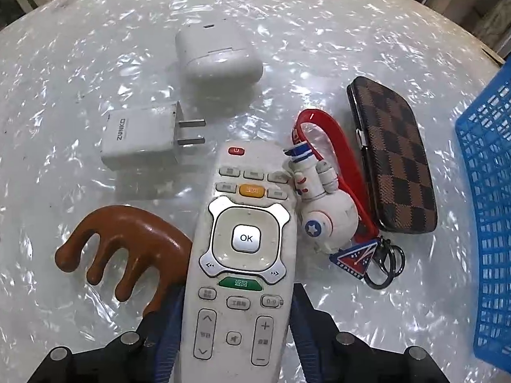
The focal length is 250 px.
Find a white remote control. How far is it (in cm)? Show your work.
Position in the image: (242, 278)
Opposite edges: (188, 270), (293, 283)
Span in the image = √((293 − 188)² + (283 − 270)²) = 106 px
True span ≈ 4.1 cm
Depth = focal length × true span ÷ span in the image = 250 × 4.1 ÷ 106 = 9.7 cm
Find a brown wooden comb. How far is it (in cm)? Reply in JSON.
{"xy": [123, 243], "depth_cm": 11.6}
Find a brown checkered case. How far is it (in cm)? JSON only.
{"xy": [390, 154], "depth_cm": 12.0}
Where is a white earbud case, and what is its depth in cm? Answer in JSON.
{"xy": [218, 56], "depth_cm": 12.7}
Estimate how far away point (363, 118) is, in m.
0.123
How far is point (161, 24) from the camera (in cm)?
17.1
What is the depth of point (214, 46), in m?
0.128
